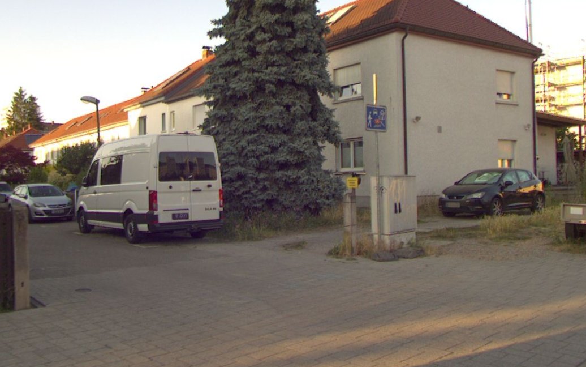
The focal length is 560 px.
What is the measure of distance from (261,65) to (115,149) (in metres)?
4.83

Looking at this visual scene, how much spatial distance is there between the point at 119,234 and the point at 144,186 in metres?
3.13

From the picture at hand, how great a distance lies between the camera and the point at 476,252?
36.3 feet

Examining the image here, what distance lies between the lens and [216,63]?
16.9 meters

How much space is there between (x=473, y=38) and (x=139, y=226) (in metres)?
14.7

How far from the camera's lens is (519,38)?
23773mm

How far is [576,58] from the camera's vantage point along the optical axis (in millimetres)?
60094

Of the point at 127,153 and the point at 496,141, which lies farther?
the point at 496,141

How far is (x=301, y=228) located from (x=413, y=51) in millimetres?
7949

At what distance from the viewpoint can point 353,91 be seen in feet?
68.8

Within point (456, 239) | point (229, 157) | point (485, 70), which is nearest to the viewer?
point (456, 239)

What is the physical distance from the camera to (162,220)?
12.3m

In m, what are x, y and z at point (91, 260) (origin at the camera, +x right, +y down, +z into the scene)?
(-3.70, 1.38, 9.97)

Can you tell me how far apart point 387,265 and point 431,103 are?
1183cm

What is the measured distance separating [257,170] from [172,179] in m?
3.96

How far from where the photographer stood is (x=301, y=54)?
16.5 metres

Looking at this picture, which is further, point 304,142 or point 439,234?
point 304,142

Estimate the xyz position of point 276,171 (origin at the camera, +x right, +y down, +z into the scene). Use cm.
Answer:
(-50, -34, 1624)

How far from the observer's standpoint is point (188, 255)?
10.7 metres

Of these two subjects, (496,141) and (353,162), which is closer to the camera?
(353,162)

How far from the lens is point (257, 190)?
15847 mm

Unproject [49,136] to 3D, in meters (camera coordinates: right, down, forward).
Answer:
(-28.39, -5.30, 62.31)

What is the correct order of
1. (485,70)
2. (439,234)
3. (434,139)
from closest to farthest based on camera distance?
1. (439,234)
2. (434,139)
3. (485,70)
